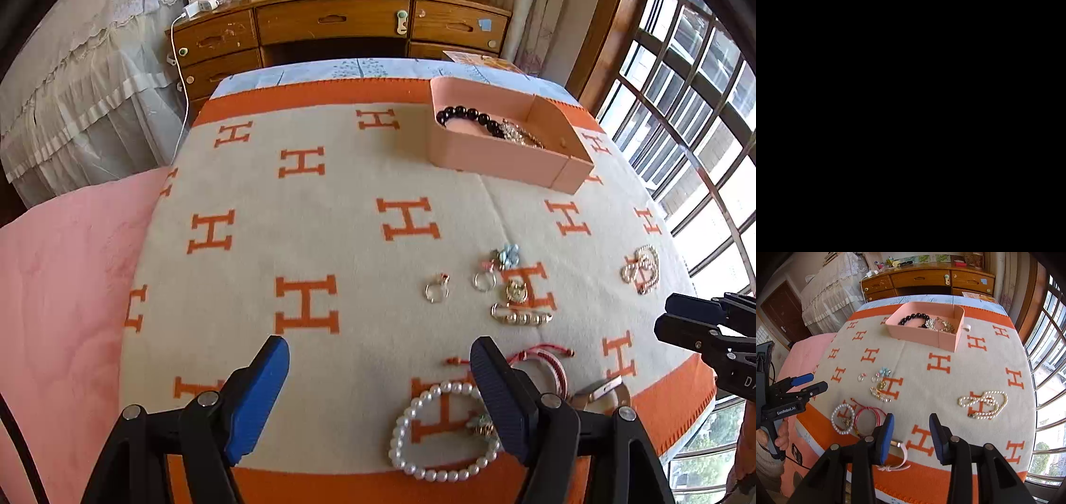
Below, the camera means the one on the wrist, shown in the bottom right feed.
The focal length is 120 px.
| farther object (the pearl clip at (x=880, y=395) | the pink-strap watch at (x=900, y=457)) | the pearl clip |
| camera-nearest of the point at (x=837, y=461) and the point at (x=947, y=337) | the point at (x=837, y=461) |
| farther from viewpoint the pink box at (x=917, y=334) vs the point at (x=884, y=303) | the point at (x=884, y=303) |
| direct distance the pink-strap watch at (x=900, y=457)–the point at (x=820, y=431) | 219 mm |
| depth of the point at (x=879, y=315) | 371 mm |
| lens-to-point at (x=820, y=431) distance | 220 mm |
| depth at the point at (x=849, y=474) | 163 mm |
